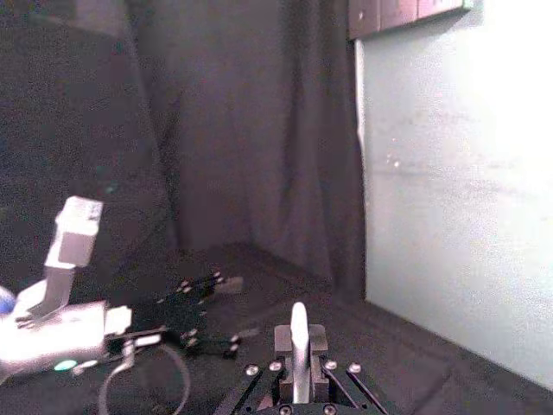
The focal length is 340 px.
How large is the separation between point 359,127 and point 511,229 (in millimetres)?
404

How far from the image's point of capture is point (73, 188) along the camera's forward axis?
691 mm

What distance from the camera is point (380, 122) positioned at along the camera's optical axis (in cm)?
82.8

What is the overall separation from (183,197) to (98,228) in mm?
194

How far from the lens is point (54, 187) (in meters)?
0.674

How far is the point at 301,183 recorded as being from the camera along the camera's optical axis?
0.893m

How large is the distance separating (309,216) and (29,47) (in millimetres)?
694

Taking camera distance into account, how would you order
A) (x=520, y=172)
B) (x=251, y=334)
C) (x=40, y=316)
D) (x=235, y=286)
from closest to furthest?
(x=40, y=316) < (x=251, y=334) < (x=235, y=286) < (x=520, y=172)

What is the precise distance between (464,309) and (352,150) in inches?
17.76

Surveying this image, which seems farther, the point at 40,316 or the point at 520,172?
the point at 520,172

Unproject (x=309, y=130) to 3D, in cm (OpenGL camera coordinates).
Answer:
(8.5, 19.6, -85.6)

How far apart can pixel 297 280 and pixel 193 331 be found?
0.344m

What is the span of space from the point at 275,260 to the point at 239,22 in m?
0.539

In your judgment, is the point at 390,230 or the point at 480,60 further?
the point at 390,230

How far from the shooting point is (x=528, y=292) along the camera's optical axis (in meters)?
0.648

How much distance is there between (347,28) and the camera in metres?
0.791

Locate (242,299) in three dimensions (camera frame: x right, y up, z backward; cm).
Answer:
(-6.1, -16.7, -62.0)

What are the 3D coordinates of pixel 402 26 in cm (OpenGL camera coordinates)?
(26.0, 37.5, -69.5)

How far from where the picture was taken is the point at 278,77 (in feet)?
2.652

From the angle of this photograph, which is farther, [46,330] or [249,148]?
[249,148]

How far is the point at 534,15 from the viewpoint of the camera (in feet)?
1.801

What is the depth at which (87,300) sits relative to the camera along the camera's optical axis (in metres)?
0.697

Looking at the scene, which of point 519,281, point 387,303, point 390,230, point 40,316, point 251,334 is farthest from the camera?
point 387,303
